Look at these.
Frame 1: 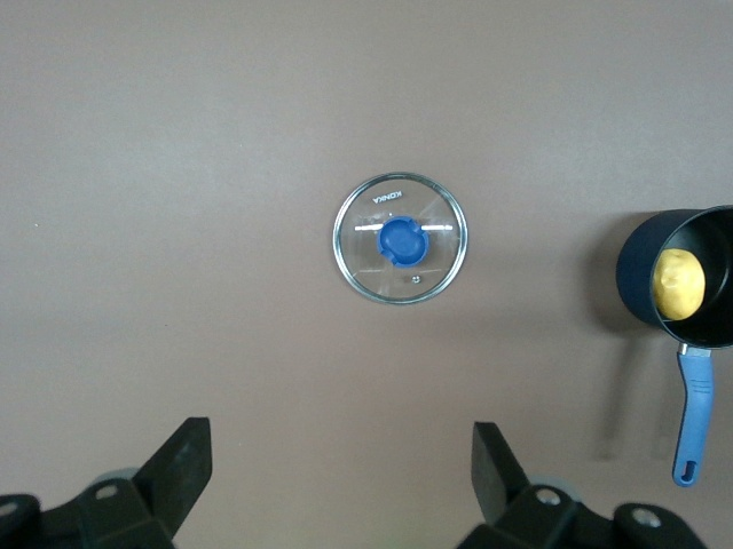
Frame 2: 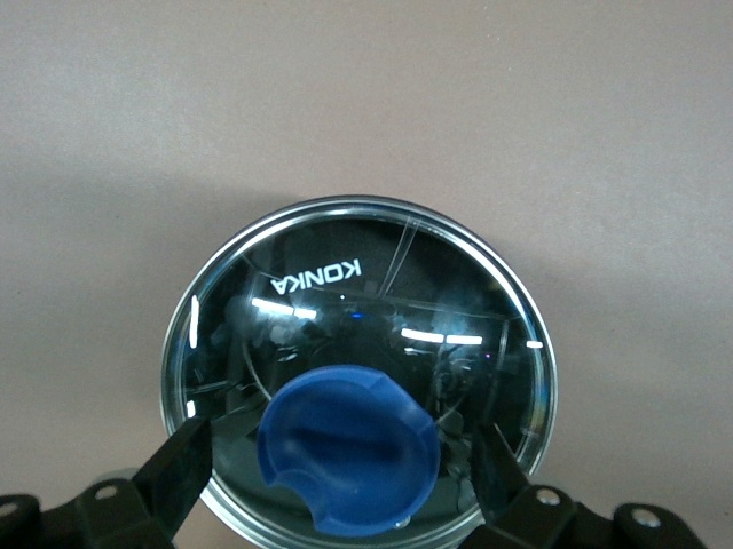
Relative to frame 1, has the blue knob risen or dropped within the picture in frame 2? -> dropped
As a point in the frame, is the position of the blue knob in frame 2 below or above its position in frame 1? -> below
